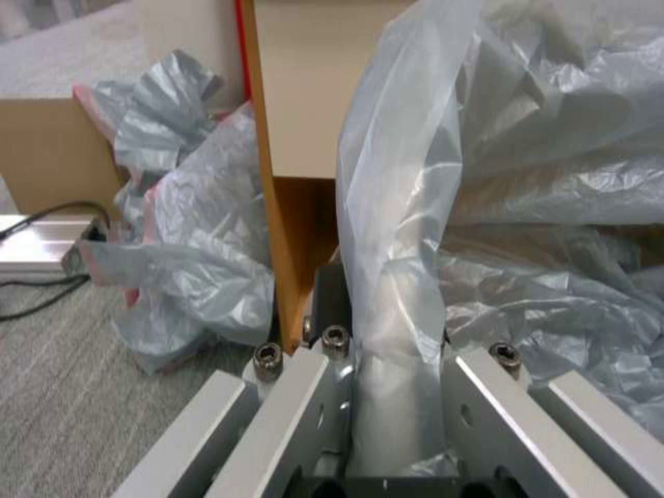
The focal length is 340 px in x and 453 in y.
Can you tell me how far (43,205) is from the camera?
0.810 meters

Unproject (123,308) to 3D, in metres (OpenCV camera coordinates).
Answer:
(-0.406, 0.086, 0.649)

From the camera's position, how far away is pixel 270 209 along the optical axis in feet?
1.332

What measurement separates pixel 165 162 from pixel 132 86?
178 millimetres

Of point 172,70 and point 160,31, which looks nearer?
point 172,70

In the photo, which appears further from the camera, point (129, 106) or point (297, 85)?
point (129, 106)

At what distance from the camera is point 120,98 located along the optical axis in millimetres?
723

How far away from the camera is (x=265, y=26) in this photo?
0.311 metres

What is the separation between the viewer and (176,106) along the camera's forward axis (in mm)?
711

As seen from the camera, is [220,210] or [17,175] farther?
[17,175]

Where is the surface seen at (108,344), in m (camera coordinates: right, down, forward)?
(-0.396, 0.127, 0.591)

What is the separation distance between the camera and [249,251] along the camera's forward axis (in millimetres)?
495

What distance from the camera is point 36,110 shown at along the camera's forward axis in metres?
0.718

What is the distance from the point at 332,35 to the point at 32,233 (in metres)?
0.795

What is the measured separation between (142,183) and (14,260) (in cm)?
28.2

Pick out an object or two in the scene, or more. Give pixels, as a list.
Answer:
- bag (393, 277)

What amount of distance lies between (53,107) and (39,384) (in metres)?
0.441

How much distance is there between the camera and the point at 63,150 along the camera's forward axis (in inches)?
29.51
